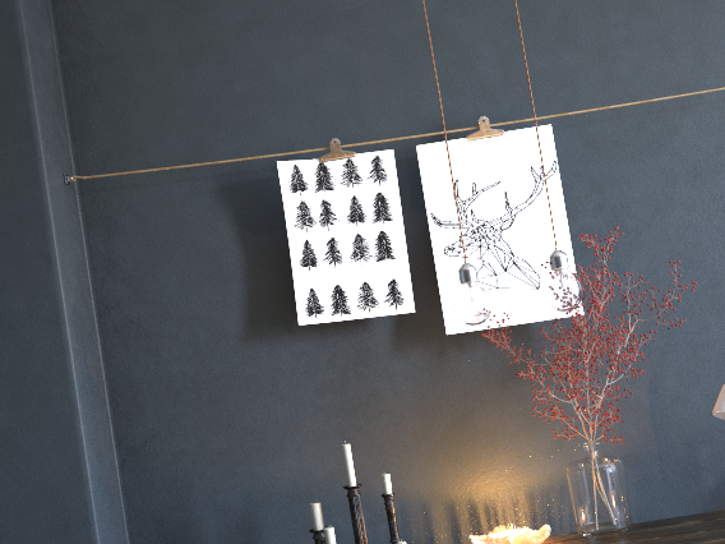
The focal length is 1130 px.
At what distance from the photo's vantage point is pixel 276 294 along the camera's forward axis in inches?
154

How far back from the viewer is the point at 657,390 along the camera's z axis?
3803 millimetres

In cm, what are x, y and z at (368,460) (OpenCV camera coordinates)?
(2, 64, 385)

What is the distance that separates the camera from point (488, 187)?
380 centimetres

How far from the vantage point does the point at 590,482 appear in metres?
3.48

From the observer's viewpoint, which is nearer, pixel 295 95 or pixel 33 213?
pixel 33 213

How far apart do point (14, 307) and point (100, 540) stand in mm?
803

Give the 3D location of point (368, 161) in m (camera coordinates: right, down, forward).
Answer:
(0.02, -0.37, 3.83)

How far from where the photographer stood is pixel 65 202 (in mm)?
3846

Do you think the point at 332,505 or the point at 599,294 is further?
the point at 332,505

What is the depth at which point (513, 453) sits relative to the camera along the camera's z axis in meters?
3.82

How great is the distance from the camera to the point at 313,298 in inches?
149

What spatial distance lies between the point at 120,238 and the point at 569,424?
1.68 meters

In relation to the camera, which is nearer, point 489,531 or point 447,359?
point 489,531

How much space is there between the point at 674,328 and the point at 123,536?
6.58ft

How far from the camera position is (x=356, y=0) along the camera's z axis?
3972 millimetres

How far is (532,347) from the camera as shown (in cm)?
384

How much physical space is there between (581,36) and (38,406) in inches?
86.5

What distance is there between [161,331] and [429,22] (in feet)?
4.65

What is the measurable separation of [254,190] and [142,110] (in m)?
0.49

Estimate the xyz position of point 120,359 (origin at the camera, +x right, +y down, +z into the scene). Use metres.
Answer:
(-0.84, 0.30, 3.93)
